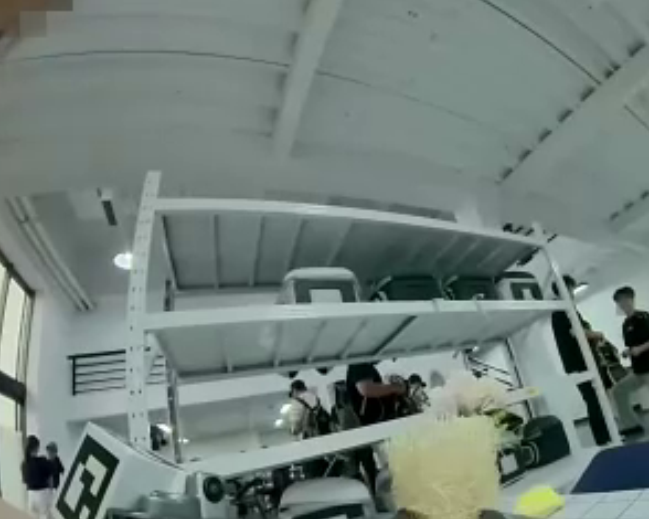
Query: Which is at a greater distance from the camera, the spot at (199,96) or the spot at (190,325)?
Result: Farther: the spot at (199,96)
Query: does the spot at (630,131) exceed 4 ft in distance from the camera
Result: Yes
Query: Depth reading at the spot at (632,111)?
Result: It's about 6.4 ft away.
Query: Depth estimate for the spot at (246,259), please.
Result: About 5.1 ft from the camera.
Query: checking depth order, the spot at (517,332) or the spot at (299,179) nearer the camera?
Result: The spot at (517,332) sits closer.
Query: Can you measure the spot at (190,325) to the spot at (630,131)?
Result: Straight line: 11.2 ft.
